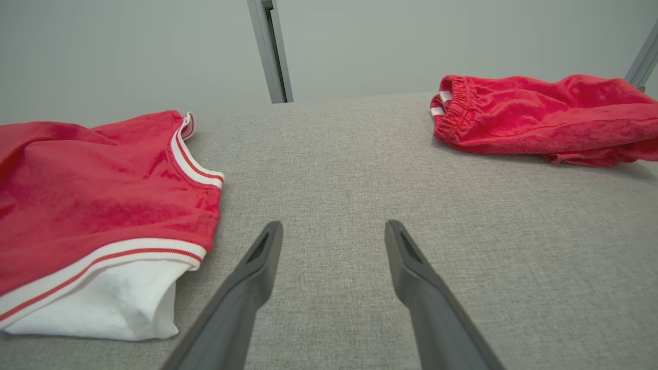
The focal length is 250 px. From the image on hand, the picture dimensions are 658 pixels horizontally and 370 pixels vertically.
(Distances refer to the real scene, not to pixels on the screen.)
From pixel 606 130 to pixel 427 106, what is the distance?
0.592 feet

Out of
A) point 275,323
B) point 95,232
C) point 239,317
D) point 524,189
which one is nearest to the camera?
point 239,317

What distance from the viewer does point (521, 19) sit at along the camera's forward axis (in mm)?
582

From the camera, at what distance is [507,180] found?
0.207 m

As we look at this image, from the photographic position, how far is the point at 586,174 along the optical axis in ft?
0.684

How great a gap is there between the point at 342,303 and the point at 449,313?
8.9cm

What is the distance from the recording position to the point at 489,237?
167 mm

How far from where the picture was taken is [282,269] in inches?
6.33

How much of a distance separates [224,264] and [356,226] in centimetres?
9.3

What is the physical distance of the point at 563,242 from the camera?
0.526 feet

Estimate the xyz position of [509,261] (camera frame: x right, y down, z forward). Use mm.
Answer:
(112, 48, 153)

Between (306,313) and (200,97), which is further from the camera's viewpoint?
(200,97)

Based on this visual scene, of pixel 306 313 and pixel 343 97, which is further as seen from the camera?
pixel 343 97

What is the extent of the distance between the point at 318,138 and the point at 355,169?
0.071m

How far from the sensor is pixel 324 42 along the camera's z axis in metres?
0.622

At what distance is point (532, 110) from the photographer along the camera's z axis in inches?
9.47

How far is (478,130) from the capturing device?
22.9 cm

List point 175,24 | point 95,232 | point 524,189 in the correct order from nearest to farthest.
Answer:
point 95,232 < point 524,189 < point 175,24

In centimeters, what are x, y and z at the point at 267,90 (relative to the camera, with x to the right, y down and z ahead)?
(-16.9, -25.7, 69.7)

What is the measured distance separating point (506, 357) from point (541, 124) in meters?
0.201

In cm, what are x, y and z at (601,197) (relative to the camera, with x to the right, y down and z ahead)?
(21.4, 1.1, 18.8)

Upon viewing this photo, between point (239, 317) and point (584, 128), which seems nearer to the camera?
point (239, 317)

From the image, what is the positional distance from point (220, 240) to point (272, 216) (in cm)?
4.1
